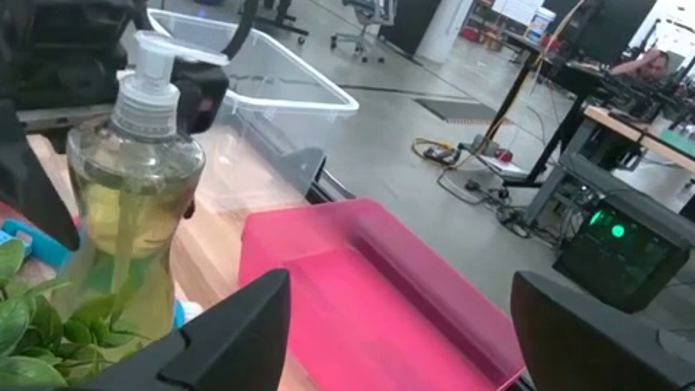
| far object the surface at x=644, y=131 vs the surface at x=578, y=48 | surface at x=578, y=48 |
| the surface at x=225, y=186 distance to camera (feet) | 1.7 |
| viewer distance to the surface at x=636, y=214 (feet) | 8.5 |
| closest between the surface at x=665, y=212 and the surface at x=370, y=154 | surface at x=665, y=212 |
| the surface at x=598, y=281 observed depth (feet) | 8.9 |
